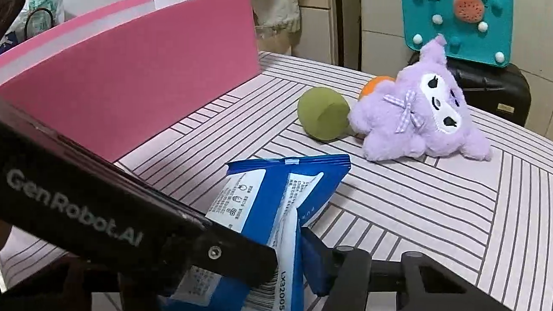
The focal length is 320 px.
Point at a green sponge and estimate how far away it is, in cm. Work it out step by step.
Location: (322, 113)
Edges: (297, 114), (348, 115)
Apparent size = sqrt((348 - 297)**2 + (115 - 114)**2) = 51 px
Actual size ~ 3.9 cm
Depth = focal length * actual size / apparent size = 320 * 3.9 / 51 = 24.5 cm
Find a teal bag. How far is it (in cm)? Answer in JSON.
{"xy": [458, 15], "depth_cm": 52.5}
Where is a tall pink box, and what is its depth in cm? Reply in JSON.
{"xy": [128, 70], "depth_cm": 23.4}
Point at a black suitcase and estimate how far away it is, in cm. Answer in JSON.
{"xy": [500, 91], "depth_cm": 53.0}
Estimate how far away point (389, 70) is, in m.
0.91
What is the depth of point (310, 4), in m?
1.08
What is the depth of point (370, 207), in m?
0.18
